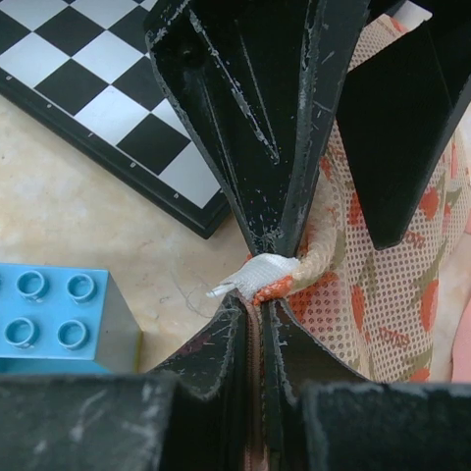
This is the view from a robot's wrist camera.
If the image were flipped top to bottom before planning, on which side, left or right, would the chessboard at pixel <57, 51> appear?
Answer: left
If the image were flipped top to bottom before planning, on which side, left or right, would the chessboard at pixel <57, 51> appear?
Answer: left
